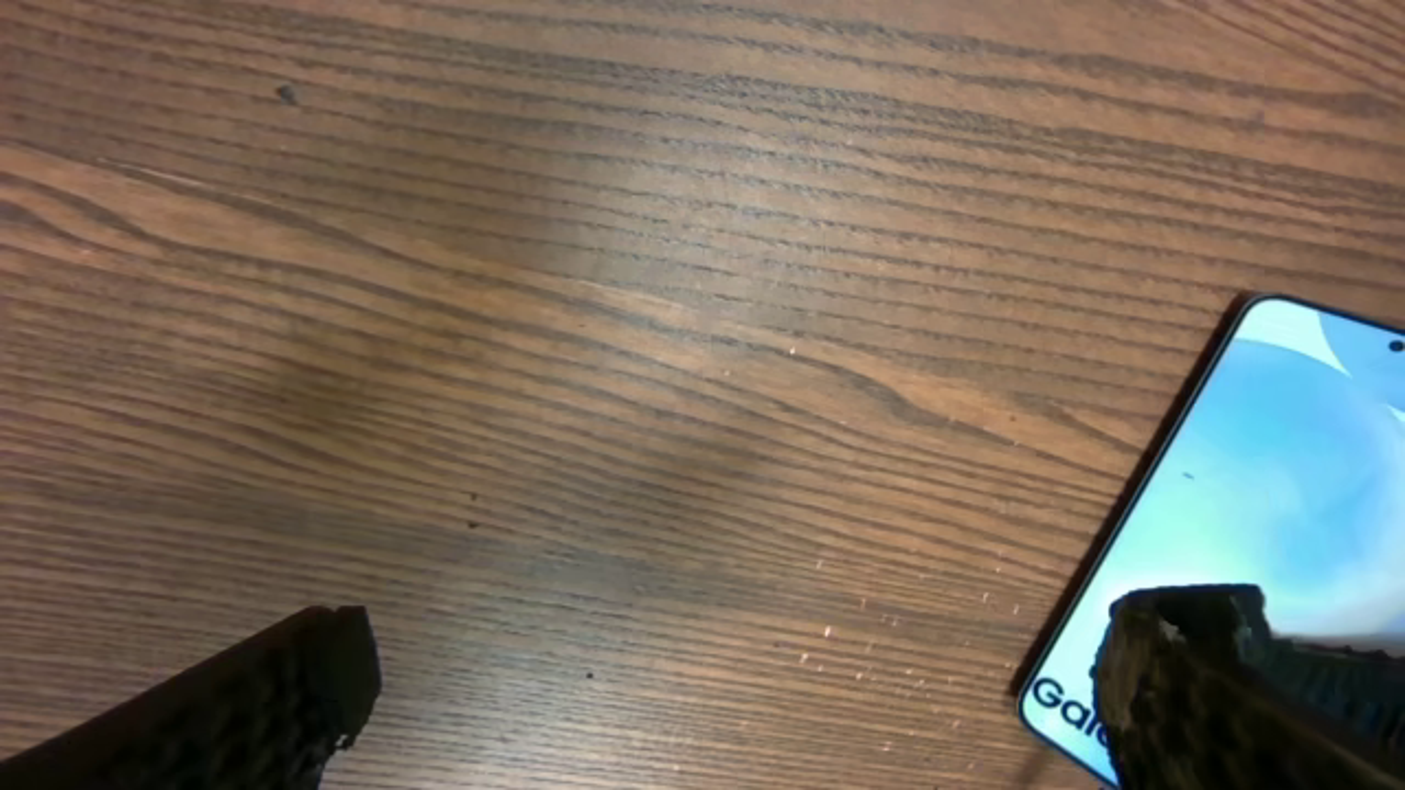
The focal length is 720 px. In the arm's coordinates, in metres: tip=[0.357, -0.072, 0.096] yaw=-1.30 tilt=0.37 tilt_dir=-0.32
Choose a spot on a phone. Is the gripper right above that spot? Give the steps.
Phone: pixel (1265, 503)
Where the gripper would land: (621, 460)
Gap right in the image ≈ 0.204 m
Gap up in the image ≈ -0.020 m
Image right, in the arm's axes = (cos(yaw), sin(yaw)) = (cos(-1.30), sin(-1.30)) = (0.267, -0.964)
Image up, in the arm's axes = (-sin(yaw), cos(yaw)) = (0.964, 0.267)
Move = gap right × image right + gap up × image up = 0.204 × (0.267, -0.964) + (-0.020) × (0.964, 0.267) = (0.035, -0.202) m
Target = tip + move = (0.357, -0.072) + (0.035, -0.202) = (0.392, -0.274) m
Distance to move = √(0.035² + (-0.202)²) = 0.205 m
Lined up (within 0.02 m)? 0.205 ≥ 0.02, so no
